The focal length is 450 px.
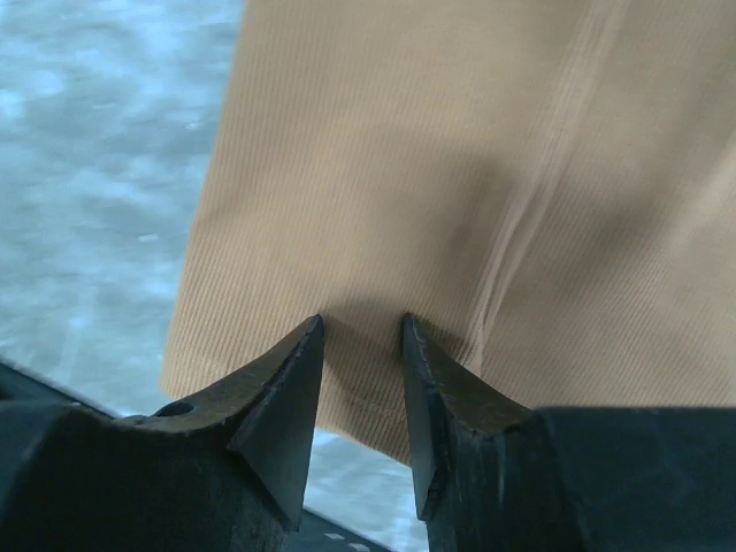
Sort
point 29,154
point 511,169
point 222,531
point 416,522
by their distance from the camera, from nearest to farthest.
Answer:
point 222,531 < point 511,169 < point 29,154 < point 416,522

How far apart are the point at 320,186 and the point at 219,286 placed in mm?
50

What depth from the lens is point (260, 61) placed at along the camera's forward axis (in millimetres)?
132

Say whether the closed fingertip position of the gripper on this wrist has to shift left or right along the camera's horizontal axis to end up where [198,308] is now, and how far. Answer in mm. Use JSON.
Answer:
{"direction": "left", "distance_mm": 57}

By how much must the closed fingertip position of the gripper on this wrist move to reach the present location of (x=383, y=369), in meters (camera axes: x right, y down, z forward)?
(0.007, 0.014, 0.005)

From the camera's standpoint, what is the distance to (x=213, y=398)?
0.272 feet

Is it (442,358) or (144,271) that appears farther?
(144,271)

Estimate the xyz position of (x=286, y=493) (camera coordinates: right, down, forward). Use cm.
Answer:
(-2.0, 4.8, 9.9)

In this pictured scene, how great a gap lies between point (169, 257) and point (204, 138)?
0.04 meters

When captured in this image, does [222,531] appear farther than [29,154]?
No

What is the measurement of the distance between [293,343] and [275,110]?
2.75 inches

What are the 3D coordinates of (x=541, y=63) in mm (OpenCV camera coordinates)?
(44, -56, 120)

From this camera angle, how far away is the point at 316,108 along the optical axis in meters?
0.13

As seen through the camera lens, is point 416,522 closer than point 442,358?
No

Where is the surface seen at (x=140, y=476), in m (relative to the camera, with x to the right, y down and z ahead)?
(-0.024, 0.021, 0.046)

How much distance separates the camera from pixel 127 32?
0.445 ft

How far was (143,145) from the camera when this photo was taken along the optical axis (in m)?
0.15

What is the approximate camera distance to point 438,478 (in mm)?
67

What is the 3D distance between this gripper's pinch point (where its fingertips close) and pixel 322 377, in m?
0.03

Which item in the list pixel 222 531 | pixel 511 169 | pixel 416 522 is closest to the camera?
pixel 222 531

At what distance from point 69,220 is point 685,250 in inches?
7.92

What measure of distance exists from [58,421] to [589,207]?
13.1 cm

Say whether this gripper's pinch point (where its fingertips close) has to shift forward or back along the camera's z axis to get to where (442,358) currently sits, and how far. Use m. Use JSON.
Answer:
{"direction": "back", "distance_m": 0.042}

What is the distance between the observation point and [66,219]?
0.522ft

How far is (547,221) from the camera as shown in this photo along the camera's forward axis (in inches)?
5.21

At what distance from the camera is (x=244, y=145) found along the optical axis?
0.14 metres

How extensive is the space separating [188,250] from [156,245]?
0.040ft
